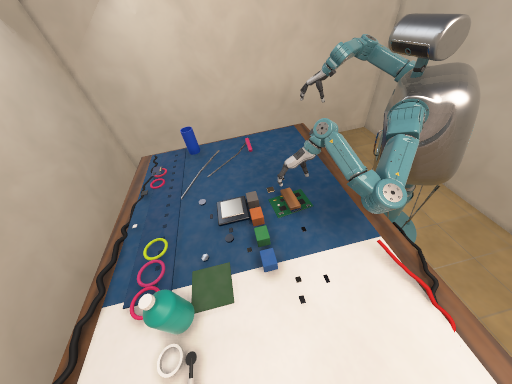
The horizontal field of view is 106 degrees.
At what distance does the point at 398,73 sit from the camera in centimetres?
95.0

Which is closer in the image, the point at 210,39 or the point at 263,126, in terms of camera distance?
the point at 210,39

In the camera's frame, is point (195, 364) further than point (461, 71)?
No

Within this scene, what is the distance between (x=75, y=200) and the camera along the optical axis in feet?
4.77

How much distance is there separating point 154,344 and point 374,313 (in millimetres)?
646

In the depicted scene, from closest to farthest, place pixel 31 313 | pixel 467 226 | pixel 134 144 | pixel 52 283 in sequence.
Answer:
pixel 31 313, pixel 52 283, pixel 467 226, pixel 134 144

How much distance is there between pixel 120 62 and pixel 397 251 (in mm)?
2406

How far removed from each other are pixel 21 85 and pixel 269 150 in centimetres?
166.6

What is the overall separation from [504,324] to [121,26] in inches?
128.80

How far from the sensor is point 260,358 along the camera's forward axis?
51.6 centimetres

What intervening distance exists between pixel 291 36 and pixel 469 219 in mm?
2204

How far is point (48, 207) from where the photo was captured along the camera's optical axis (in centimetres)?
124.5

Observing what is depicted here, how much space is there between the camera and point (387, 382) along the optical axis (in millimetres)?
458

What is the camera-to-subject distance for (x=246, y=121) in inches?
90.94

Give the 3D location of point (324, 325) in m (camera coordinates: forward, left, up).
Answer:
(0.550, -0.195, -0.381)

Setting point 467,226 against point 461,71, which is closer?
point 461,71

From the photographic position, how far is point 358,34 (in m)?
1.93

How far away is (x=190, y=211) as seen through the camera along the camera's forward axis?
0.92 m

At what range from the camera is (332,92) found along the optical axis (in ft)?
7.49

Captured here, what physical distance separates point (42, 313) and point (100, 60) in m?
1.92

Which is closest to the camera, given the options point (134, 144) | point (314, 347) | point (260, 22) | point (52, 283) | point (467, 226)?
point (314, 347)

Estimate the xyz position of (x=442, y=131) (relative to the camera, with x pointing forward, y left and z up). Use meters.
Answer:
(0.674, -0.652, 0.212)

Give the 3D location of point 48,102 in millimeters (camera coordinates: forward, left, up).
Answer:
(1419, 1527, 659)
